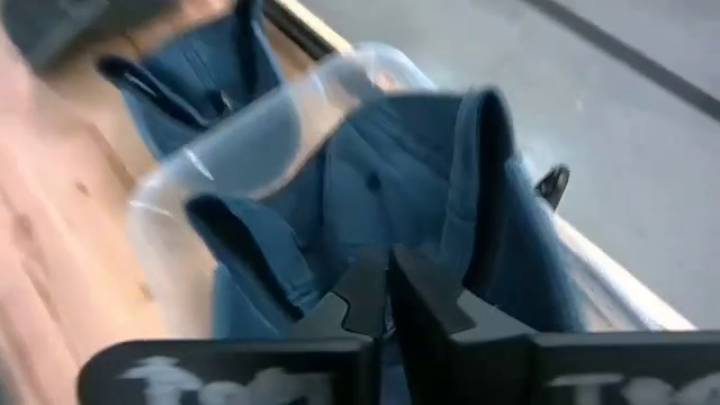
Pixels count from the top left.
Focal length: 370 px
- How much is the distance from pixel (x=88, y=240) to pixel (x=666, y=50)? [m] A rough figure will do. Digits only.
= 1.76
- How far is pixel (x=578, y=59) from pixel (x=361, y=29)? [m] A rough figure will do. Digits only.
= 0.81
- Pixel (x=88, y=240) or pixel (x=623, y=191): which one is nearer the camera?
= pixel (x=88, y=240)
